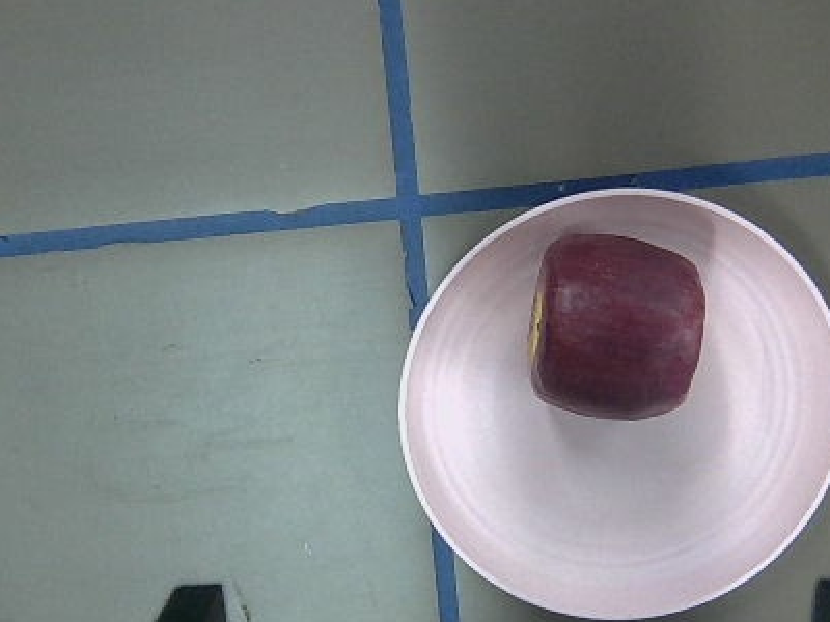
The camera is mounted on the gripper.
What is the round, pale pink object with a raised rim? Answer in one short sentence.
It is a shallow bowl or plate.
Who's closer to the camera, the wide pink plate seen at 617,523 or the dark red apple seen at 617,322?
the dark red apple
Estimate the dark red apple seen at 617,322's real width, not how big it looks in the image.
6.5 centimeters
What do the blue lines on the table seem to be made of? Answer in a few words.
Blue adhesive tape
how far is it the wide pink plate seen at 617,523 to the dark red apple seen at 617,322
13.1 centimeters
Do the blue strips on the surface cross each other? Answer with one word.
Yes
